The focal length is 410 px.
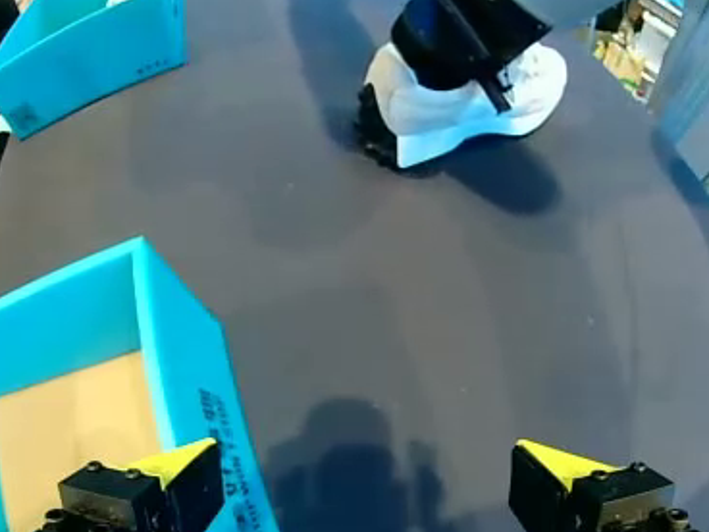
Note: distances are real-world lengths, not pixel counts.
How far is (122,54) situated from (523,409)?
641mm

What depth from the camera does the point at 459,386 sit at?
310 mm

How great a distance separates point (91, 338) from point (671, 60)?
110.9cm

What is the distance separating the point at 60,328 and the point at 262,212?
0.215m

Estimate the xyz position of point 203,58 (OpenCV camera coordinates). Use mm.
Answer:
(-223, -307, 517)

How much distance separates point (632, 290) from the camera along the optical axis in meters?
0.347

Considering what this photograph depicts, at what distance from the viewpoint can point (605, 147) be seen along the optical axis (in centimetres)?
43.6

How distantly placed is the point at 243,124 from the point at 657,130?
58.2cm

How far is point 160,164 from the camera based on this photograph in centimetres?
42.1

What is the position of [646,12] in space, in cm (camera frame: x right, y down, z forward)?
(142.7, -130.7, 134.5)

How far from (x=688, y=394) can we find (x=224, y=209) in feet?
1.674

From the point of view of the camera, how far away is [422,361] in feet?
1.049

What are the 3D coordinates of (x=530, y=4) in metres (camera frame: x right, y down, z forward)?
(0.114, -0.176, 0.212)

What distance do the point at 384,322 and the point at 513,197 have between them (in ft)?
0.630

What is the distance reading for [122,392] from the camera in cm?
30.1

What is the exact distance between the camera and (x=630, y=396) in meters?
0.299

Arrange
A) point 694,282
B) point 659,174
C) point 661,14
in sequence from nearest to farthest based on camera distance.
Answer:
point 694,282 → point 659,174 → point 661,14

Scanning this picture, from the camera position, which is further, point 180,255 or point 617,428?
point 180,255

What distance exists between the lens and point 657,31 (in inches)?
52.35

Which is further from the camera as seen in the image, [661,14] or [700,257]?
[661,14]

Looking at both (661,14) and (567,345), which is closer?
(567,345)

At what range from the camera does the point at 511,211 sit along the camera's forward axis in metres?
0.387

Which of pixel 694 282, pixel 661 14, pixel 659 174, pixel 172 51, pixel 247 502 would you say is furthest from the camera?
pixel 661 14
